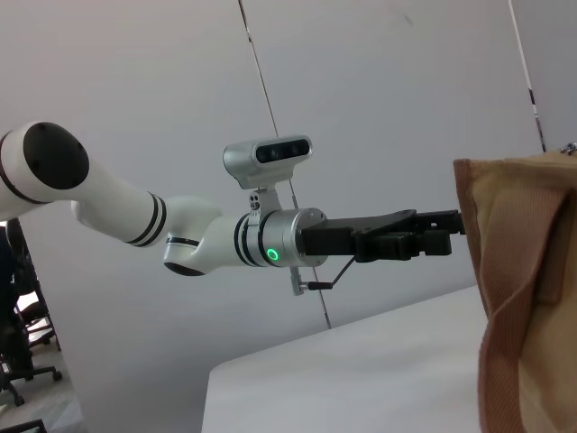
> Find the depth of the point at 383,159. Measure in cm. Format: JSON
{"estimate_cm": 85.0}
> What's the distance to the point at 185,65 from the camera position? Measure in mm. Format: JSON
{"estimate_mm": 803}
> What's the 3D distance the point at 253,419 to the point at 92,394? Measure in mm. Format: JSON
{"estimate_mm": 336}
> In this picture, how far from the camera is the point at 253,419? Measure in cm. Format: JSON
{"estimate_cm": 59.8}
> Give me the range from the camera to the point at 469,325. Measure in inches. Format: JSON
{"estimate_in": 27.9}
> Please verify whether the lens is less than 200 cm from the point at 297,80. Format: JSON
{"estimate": true}
